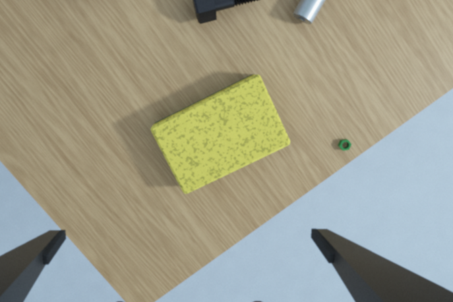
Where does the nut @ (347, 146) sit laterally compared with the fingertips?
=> 5.8in right
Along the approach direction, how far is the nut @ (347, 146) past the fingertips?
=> 7.9in
